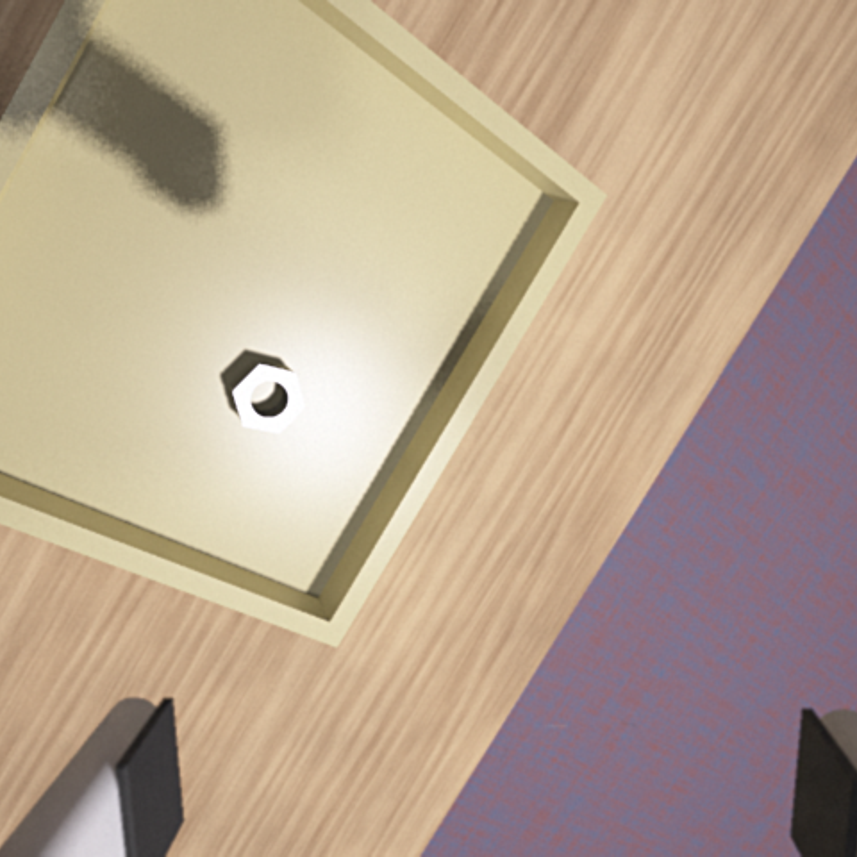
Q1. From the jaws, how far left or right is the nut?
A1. 0.065 m to the left to line up with the nut.

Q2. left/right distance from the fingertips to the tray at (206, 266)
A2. 0.082 m to the left to line up with the tray.

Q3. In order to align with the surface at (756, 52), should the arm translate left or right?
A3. The answer is right.

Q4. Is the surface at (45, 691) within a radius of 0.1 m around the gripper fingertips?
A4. nope

